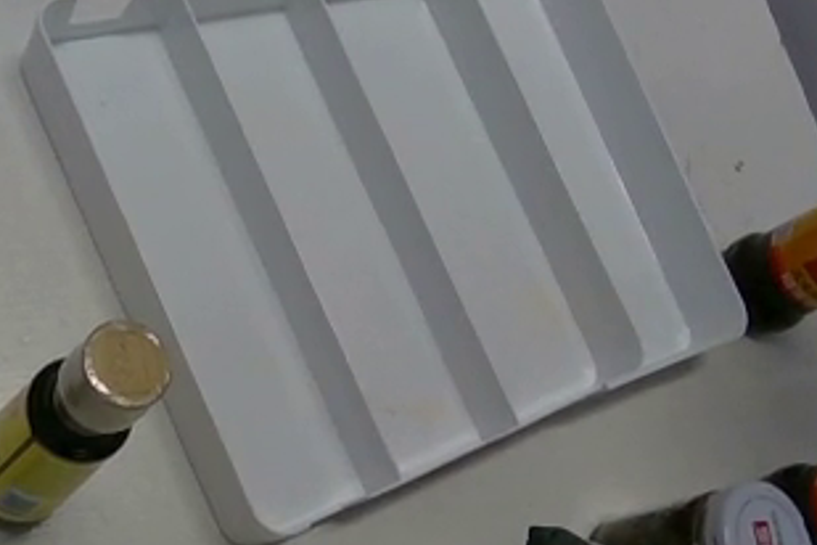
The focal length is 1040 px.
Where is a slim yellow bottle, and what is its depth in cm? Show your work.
Pixel: (35, 453)
Edges: (29, 386), (102, 459)
Apparent size = √((102 − 29)² + (459 − 386)²) = 103 px
True size ≈ 3.4 cm
Depth = focal length × true size / apparent size = 1040 × 3.4 / 103 = 34.3 cm
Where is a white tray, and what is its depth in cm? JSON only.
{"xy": [382, 183], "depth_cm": 55.3}
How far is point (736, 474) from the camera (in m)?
0.636
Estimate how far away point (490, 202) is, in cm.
59.7
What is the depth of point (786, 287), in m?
0.637
